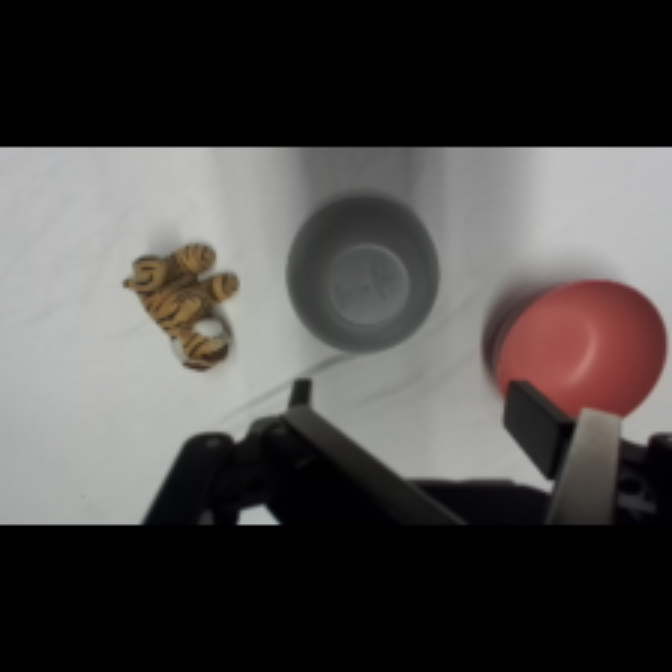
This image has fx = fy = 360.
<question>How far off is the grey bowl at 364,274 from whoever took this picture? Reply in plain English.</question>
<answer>From the lens, the grey bowl at 364,274 is about 14 in away.</answer>
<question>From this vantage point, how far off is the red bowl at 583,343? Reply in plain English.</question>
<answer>The scene depth at the red bowl at 583,343 is 17 in.</answer>
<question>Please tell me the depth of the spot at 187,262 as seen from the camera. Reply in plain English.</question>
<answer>The spot at 187,262 is at a depth of 16 in.</answer>
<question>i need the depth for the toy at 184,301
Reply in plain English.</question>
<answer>The distance between the lens and the toy at 184,301 is 14 in.</answer>
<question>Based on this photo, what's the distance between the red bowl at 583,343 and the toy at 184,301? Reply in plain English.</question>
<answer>Measured in 3D, the distance from the red bowl at 583,343 to the toy at 184,301 is 18 in.</answer>
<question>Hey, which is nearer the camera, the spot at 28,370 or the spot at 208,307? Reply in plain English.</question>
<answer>Between the spot at 28,370 and the spot at 208,307, the one more in the foreground is the spot at 208,307.</answer>
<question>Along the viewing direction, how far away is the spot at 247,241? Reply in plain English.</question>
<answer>Judging by eye, the spot at 247,241 is 16 in from the camera.</answer>
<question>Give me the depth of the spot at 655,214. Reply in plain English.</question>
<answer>The spot at 655,214 sits 16 in from the camera.</answer>
